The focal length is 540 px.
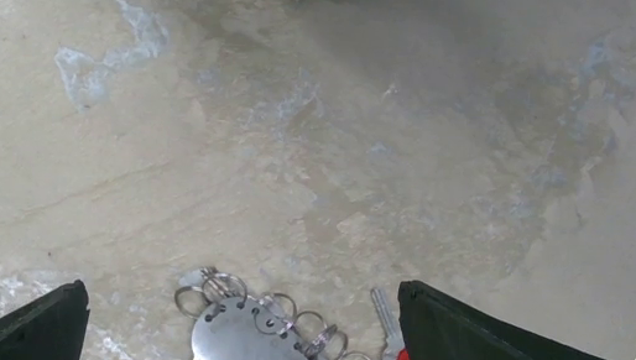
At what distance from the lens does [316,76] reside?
278 mm

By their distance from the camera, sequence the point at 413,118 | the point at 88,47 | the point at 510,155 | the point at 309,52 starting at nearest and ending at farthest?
the point at 88,47
the point at 309,52
the point at 413,118
the point at 510,155

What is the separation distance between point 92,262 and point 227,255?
6.8 cm

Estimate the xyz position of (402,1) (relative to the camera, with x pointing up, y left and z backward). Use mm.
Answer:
(93, -43, -288)

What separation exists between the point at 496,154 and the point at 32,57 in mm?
249

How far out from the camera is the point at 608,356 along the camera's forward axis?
0.36m

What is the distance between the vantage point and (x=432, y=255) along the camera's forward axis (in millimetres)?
310

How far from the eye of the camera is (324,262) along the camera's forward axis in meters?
0.29

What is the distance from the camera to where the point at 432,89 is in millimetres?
298

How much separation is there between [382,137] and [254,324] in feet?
0.40

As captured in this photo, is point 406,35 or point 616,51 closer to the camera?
point 406,35

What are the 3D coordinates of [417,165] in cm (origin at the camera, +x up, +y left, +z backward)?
(0.8, -5.3, -30.1)

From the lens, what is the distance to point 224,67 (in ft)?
0.86

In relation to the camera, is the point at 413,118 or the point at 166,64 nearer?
the point at 166,64

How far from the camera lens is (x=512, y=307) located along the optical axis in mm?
330

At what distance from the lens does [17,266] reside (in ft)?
0.80

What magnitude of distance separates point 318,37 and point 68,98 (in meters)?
0.13

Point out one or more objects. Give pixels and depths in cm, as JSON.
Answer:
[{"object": "keys", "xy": [385, 318], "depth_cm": 30.6}]
